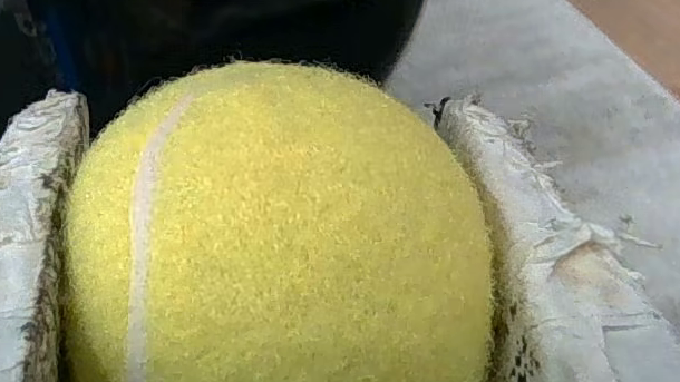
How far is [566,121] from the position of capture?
1.058 m

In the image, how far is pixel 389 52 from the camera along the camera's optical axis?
0.488 m

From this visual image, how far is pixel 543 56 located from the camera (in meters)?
1.153

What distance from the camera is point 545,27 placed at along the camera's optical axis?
3.953 feet

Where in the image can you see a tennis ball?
[277, 282]

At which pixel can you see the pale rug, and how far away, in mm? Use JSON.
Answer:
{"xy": [656, 205], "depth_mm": 966}

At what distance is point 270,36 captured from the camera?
0.501 m

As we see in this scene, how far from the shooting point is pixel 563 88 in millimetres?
1105

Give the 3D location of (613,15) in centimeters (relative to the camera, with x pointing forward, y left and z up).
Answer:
(128.6, -44.4, 29.4)

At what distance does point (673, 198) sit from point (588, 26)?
0.354 meters

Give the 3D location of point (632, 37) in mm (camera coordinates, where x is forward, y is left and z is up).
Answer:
(1244, -457, 247)

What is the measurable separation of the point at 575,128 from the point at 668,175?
4.89 inches

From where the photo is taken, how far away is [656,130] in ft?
3.461

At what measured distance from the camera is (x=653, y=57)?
120.9cm

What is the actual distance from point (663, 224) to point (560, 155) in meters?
0.153
